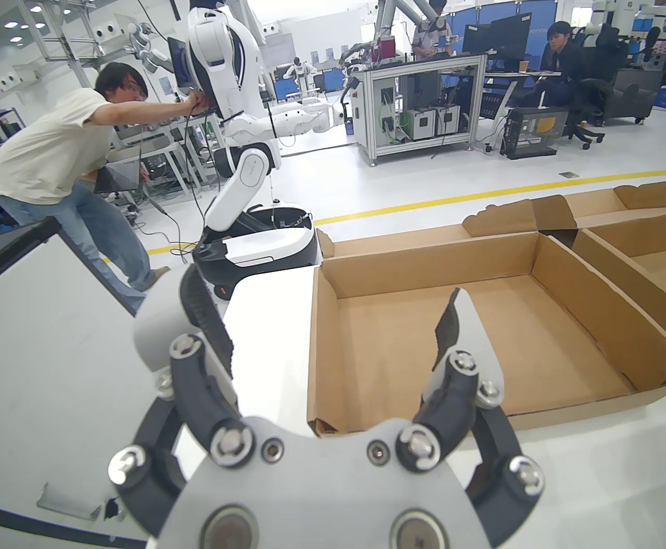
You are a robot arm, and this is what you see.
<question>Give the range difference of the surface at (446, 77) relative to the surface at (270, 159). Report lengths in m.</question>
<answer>~1.84m</answer>
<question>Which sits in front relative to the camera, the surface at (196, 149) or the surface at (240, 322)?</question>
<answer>the surface at (240, 322)</answer>
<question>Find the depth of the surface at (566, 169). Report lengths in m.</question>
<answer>~2.13m</answer>
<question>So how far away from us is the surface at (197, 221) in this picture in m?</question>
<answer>~2.52m</answer>
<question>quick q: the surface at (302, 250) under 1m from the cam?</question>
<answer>nope</answer>
